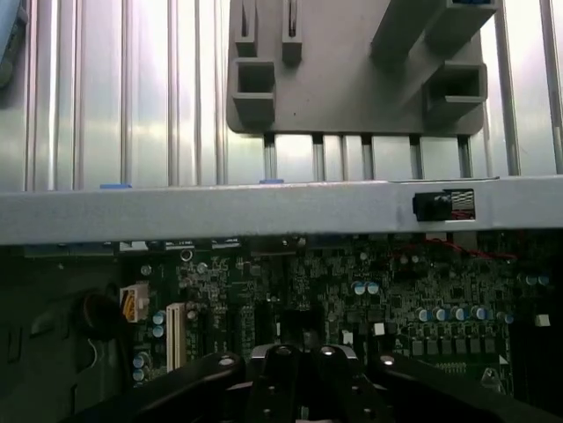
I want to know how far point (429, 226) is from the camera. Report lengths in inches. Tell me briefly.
Close to 4.3 inches.
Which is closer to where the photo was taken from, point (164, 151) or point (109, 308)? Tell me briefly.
It looks like point (109, 308) is nearer.
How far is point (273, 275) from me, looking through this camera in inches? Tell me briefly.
Roughly 10.1 inches.
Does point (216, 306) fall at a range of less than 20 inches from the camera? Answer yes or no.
Yes.
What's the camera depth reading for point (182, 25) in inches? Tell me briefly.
I'd say 11.5 inches.
